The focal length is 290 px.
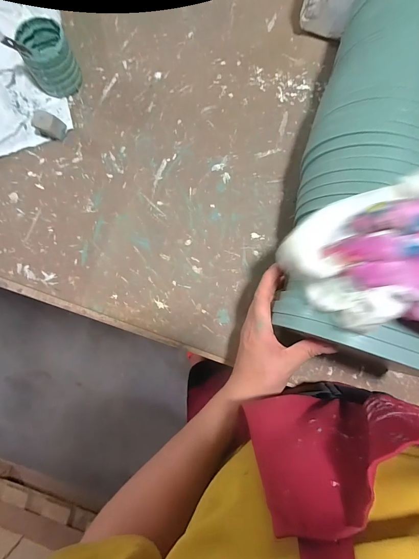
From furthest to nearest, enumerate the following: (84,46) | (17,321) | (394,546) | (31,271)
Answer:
(17,321) > (84,46) > (31,271) > (394,546)

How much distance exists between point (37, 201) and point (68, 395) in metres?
1.204

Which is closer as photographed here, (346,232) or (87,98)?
(346,232)

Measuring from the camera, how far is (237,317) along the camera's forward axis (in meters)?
0.390

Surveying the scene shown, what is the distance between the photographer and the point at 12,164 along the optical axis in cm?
42.1

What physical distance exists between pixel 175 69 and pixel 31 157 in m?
0.250

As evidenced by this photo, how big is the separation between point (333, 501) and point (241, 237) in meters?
0.303

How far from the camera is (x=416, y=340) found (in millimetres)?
240

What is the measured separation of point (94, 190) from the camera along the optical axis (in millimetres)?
416

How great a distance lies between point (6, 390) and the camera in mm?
1341

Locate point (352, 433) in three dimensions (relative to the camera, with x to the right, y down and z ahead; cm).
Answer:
(10.9, 11.8, 22.3)

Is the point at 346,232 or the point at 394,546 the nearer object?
the point at 394,546

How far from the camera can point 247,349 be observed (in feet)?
0.997

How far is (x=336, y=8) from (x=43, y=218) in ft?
1.615

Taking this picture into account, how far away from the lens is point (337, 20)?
1.327ft

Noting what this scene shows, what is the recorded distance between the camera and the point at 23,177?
0.419m

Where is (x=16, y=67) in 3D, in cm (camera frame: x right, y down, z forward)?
(-27.6, -30.2, 41.5)

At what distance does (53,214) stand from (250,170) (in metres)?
0.286

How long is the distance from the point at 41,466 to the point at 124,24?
166.2cm

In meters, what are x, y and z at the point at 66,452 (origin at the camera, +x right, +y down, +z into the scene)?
(-0.663, 0.803, 1.351)

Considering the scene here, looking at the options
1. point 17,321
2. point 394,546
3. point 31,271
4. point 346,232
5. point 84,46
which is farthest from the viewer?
point 17,321

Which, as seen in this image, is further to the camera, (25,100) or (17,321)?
(17,321)

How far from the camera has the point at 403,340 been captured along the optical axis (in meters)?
0.240
